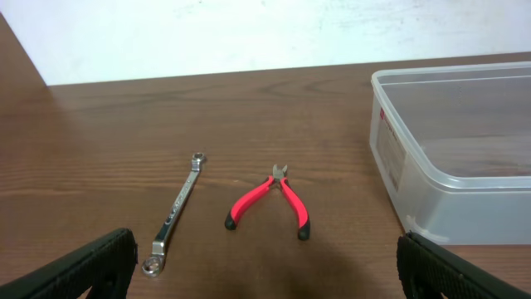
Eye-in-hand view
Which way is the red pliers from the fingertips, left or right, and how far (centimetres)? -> Left: 1.9 centimetres
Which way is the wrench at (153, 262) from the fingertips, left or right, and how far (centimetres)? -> Left: 10.8 centimetres
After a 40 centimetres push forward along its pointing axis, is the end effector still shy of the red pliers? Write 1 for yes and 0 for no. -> 0
